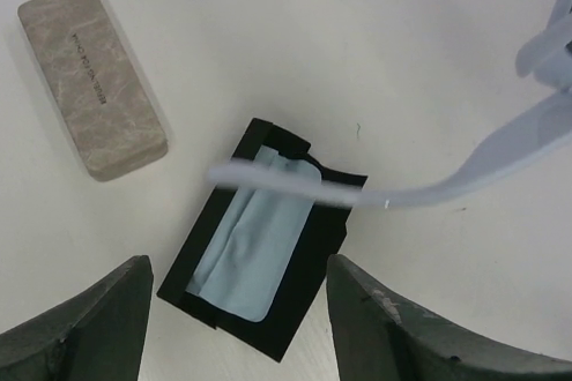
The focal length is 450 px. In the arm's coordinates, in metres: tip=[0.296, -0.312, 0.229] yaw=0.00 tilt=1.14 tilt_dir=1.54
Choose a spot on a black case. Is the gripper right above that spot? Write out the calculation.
Black case: pixel (268, 335)
Where the gripper would land: (223, 301)
Error right in the image ≈ 0.033 m
Error up in the image ≈ -0.025 m
Image right, in the arm's axes = (cos(yaw), sin(yaw)) = (cos(0.00), sin(0.00)) = (1.000, 0.000)
Image up, in the arm's axes = (-sin(yaw), cos(yaw)) = (0.000, 1.000)
Move = error right × image right + error up × image up = 0.033 × (1.000, 0.000) + (-0.025) × (0.000, 1.000) = (0.033, -0.025) m
New position = tip + move = (0.296, -0.312) + (0.033, -0.025) = (0.329, -0.337) m
Length of the move = √(0.033² + (-0.025)²) = 0.041 m
Lined up (within 0.02 m)? 0.041 ≥ 0.02, so no
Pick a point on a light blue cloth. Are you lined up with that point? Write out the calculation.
Light blue cloth: pixel (243, 264)
Where the gripper would land: (223, 301)
Error right in the image ≈ 0.015 m
Error up in the image ≈ 0.028 m
Image right, in the arm's axes = (cos(yaw), sin(yaw)) = (cos(0.00), sin(0.00)) = (1.000, 0.000)
Image up, in the arm's axes = (-sin(yaw), cos(yaw)) = (0.000, 1.000)
Move = error right × image right + error up × image up = 0.015 × (1.000, 0.000) + 0.028 × (0.000, 1.000) = (0.015, 0.028) m
New position = tip + move = (0.296, -0.312) + (0.015, 0.028) = (0.311, -0.284) m
Length of the move = √(0.015² + 0.028²) = 0.032 m
Lined up (within 0.02 m)? 0.032 ≥ 0.02, so no
